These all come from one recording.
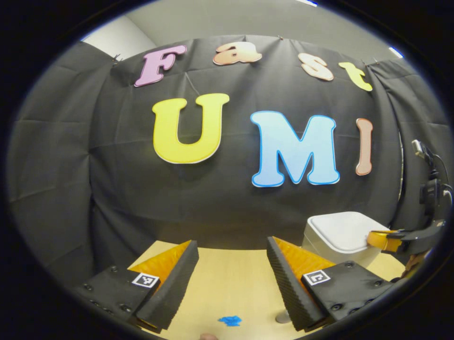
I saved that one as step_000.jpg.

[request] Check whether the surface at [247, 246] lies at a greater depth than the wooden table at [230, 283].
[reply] Yes
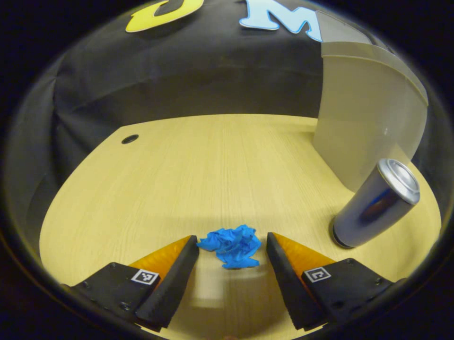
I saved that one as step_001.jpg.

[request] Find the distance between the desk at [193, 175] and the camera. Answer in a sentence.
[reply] Seen from the camera, the desk at [193, 175] lies at a depth of 9.9 inches.
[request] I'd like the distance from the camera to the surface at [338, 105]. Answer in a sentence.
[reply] The z-distance from the camera to the surface at [338, 105] is 7.5 inches.
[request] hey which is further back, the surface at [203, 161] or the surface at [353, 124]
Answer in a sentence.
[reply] Comparing the surface at [353, 124] and the surface at [203, 161], the more distant object is the surface at [203, 161].
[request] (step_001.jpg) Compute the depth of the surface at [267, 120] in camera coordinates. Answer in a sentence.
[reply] The camera depth at the surface at [267, 120] is 16.7 inches.
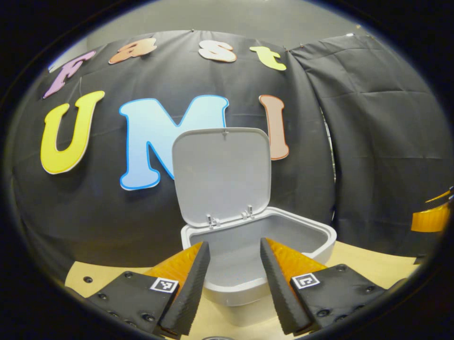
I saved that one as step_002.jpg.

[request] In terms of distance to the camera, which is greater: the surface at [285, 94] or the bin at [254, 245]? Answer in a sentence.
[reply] As for the surface at [285, 94] and the bin at [254, 245], the farther away is the surface at [285, 94].
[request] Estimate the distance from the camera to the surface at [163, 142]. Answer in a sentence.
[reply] The surface at [163, 142] sits 17.1 inches from the camera.
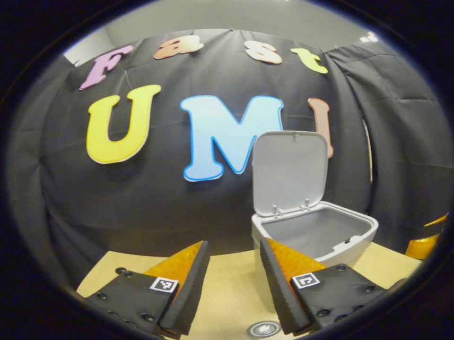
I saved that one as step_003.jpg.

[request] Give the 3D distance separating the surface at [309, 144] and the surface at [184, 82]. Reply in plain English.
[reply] Straight-line distance, the surface at [309, 144] to the surface at [184, 82]: 20.6 inches.
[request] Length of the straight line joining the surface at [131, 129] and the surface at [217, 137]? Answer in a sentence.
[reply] The surface at [131, 129] and the surface at [217, 137] are 12.4 inches apart.
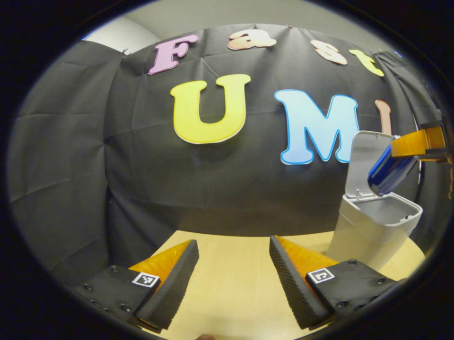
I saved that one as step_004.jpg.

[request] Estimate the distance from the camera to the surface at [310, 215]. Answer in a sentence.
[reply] The estimated depth of the surface at [310, 215] from the camera is 20.8 inches.
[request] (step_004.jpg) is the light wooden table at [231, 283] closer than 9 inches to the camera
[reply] No
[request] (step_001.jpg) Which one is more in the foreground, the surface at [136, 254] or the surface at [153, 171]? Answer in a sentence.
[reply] The surface at [136, 254] and the surface at [153, 171] differ in depth, and the closer of them is the surface at [136, 254].
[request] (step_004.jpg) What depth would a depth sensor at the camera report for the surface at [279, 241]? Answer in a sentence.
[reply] Looking through the camera, the surface at [279, 241] is about 5.0 inches away.
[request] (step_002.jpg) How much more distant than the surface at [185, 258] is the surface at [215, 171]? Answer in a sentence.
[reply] Depth-wise, the surface at [215, 171] exceeds the surface at [185, 258] by 7.4 inches.
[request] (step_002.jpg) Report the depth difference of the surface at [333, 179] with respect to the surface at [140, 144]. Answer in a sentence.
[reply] Relative to the surface at [140, 144], the surface at [333, 179] is further back by 7.9 inches.
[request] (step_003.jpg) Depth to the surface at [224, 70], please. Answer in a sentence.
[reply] The z-distance from the camera to the surface at [224, 70] is 20.3 inches.
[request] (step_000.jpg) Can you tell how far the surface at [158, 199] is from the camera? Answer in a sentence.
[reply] The surface at [158, 199] has a depth from the camera of 23.2 inches.
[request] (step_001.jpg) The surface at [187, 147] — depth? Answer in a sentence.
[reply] The distance from the camera to the surface at [187, 147] is 12.6 inches.
